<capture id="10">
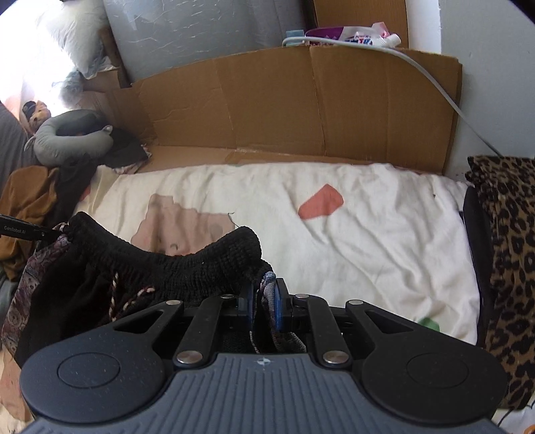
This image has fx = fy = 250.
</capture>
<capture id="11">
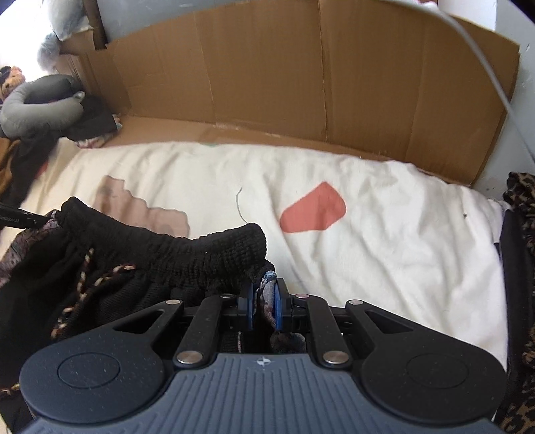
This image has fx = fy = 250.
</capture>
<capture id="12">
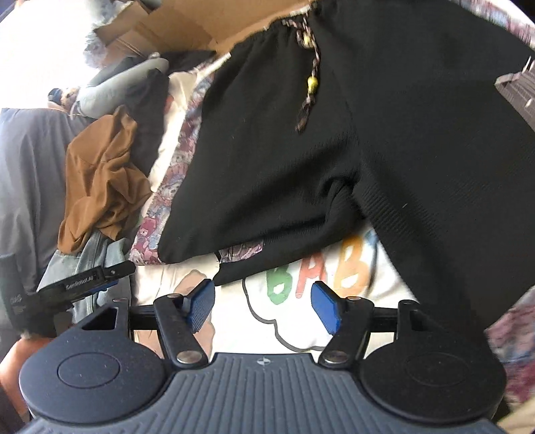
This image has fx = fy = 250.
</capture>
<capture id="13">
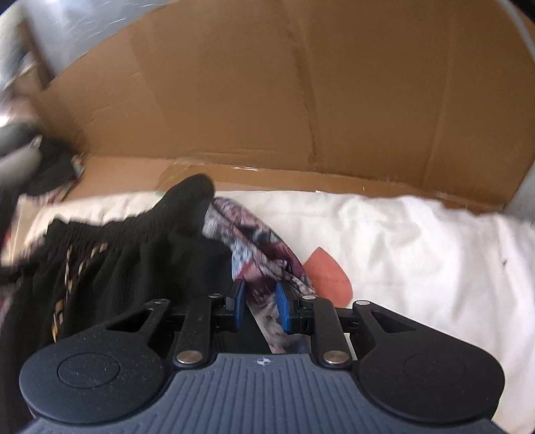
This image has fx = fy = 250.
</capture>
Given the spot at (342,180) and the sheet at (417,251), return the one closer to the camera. The sheet at (417,251)
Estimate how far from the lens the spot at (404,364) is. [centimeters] 4.9 centimeters
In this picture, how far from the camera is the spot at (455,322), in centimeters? 12.2 centimeters
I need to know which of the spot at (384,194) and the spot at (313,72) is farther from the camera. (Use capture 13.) The spot at (384,194)
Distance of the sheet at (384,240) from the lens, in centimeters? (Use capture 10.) 28.7 centimeters
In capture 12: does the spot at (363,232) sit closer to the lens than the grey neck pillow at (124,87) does Yep
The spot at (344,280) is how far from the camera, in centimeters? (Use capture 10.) 26.7 centimeters
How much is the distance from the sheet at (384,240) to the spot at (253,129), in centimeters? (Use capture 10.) 34.7 centimeters
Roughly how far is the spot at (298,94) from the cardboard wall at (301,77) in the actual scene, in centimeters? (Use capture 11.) 2.8 centimeters
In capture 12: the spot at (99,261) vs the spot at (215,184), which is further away The spot at (99,261)
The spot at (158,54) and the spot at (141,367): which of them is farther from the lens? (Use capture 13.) The spot at (158,54)
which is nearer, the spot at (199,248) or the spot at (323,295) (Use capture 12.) The spot at (323,295)
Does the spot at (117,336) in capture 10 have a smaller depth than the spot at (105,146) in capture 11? Yep
